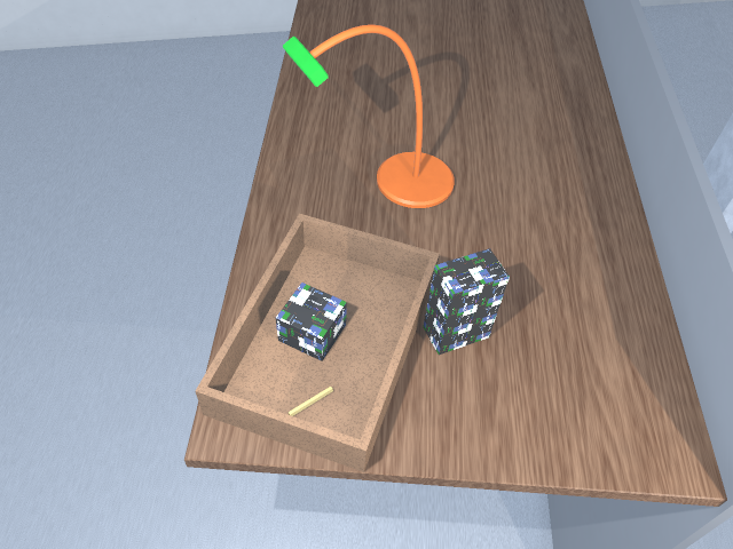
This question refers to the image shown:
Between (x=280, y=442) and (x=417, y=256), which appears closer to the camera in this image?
(x=280, y=442)

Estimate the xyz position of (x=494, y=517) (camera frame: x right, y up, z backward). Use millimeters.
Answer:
(349, -666, -1780)

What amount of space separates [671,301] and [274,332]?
703 mm

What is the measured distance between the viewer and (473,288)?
3.130ft

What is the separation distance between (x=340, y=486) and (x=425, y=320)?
35.82 inches

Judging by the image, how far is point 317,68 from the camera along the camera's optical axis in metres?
0.942

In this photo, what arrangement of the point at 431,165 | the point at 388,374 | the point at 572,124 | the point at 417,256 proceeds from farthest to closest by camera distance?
the point at 572,124, the point at 431,165, the point at 417,256, the point at 388,374

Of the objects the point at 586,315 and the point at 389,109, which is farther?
the point at 389,109

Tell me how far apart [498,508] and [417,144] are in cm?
108.5

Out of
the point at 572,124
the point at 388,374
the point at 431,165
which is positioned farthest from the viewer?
the point at 572,124

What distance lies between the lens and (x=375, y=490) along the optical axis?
1.814 meters

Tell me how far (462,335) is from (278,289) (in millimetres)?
325

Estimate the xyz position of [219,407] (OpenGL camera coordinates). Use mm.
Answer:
(-214, -194, -947)

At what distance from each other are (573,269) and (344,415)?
1.695 feet

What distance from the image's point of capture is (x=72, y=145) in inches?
104.53

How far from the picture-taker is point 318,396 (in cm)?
100.5

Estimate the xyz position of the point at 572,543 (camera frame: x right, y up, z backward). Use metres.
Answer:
(0.503, -0.659, -1.590)

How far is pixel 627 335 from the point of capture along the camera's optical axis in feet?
3.654

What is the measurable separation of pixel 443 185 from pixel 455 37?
1.901 ft

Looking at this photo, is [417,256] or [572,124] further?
[572,124]

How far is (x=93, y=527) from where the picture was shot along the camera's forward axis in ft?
5.645

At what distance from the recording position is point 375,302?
3.716ft

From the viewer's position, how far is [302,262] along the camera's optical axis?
3.880ft
